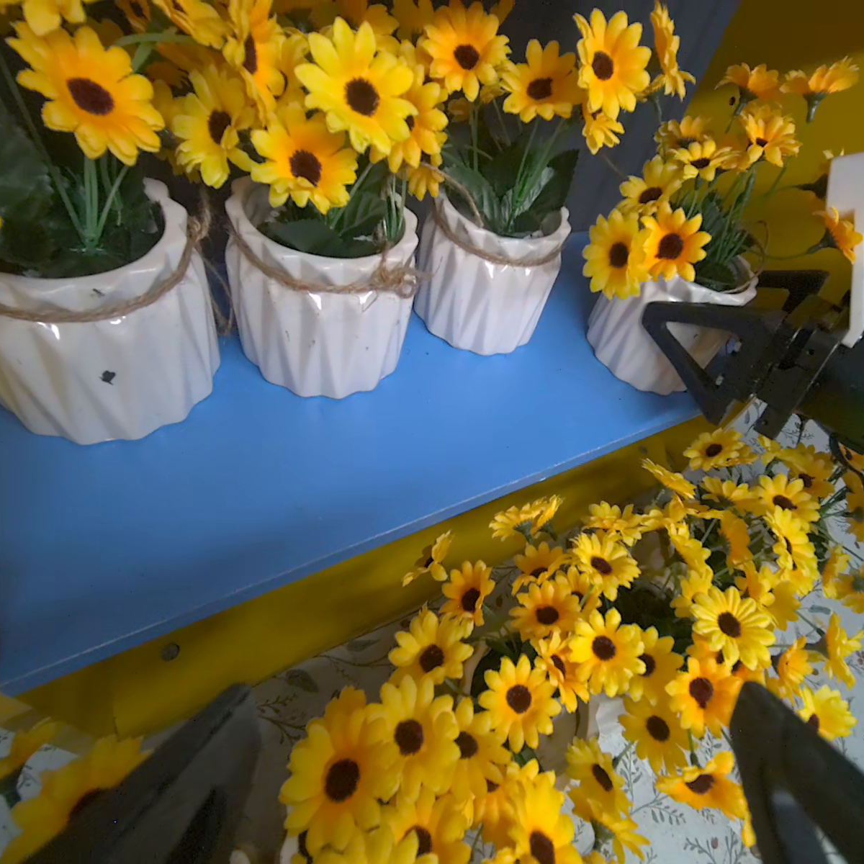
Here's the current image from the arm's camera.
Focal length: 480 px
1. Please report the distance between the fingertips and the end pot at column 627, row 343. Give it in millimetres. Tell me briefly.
Close to 270 mm.
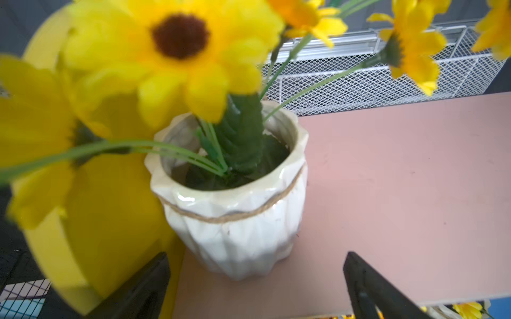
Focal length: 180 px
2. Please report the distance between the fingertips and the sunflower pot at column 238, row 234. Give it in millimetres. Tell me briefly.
Close to 25 mm.
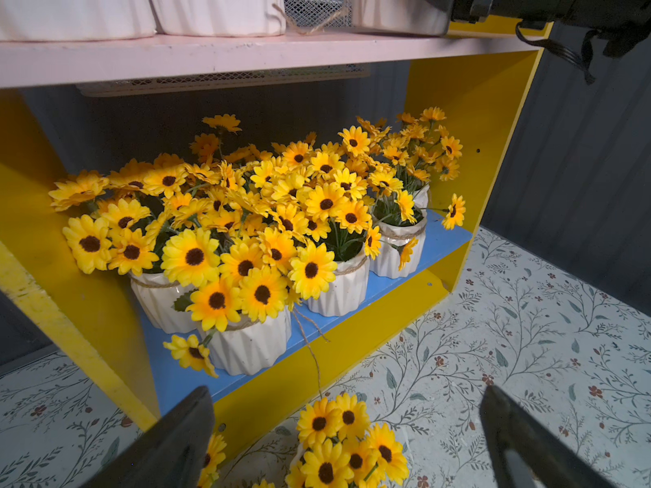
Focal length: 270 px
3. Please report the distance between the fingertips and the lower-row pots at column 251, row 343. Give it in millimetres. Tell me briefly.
Close to 181 mm.
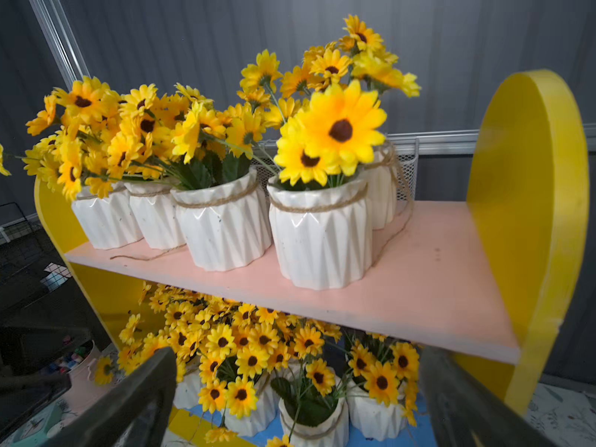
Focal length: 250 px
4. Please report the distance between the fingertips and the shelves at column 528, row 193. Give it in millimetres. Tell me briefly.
Close to 161 mm.
